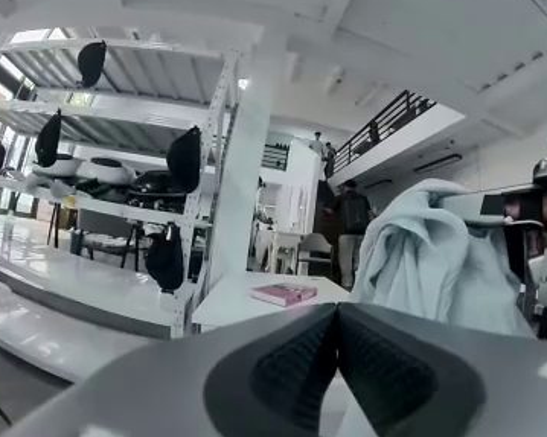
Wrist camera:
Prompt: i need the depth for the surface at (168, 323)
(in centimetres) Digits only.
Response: 94.8

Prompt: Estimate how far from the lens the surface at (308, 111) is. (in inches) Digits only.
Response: 277.6

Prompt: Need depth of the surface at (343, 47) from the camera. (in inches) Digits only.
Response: 66.6

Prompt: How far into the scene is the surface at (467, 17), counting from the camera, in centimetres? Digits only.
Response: 104.2

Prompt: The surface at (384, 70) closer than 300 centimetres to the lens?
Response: Yes

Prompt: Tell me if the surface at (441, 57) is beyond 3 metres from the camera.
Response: No

